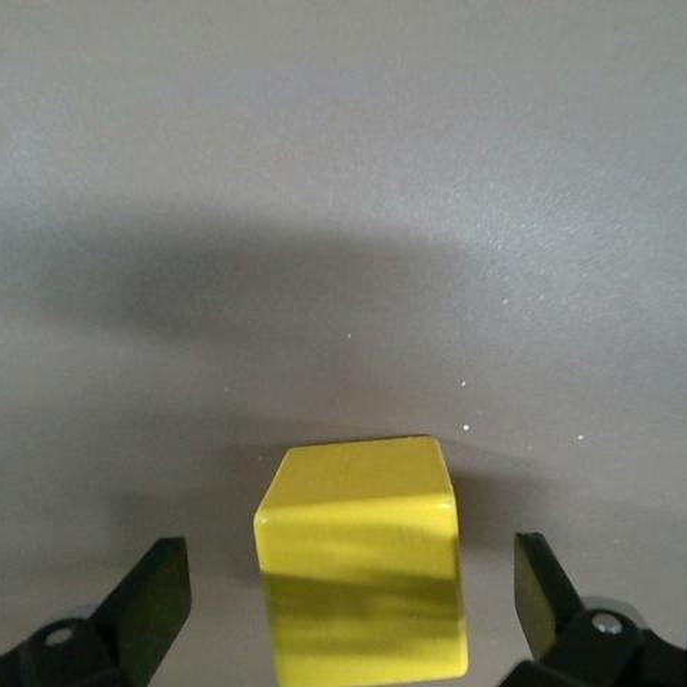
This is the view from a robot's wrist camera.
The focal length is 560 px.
To touch the small yellow block, the robot must shift its gripper 0.2 centimetres right, 2.2 centimetres up and 3.0 centimetres back.
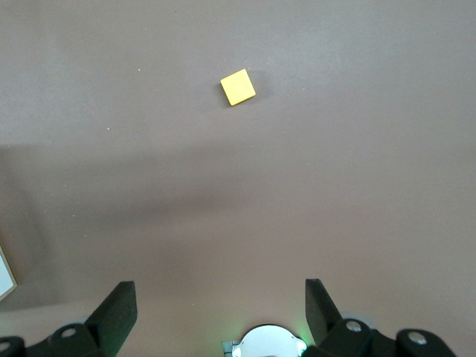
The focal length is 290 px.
To touch the small yellow block, the robot must shift its gripper 0.9 centimetres right, 18.8 centimetres up and 38.2 centimetres forward.
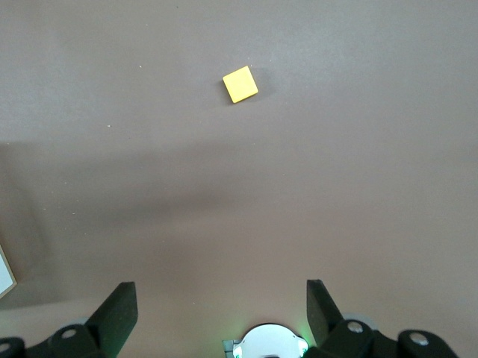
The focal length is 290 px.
To touch the small yellow block, the robot must shift its gripper 1.3 centimetres right, 19.3 centimetres up and 37.8 centimetres forward.
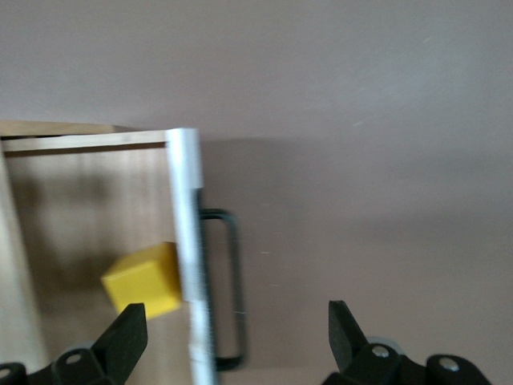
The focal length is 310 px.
To touch the handle, the robot must shift its gripper 2.4 centimetres left, 13.1 centimetres down and 13.9 centimetres forward.
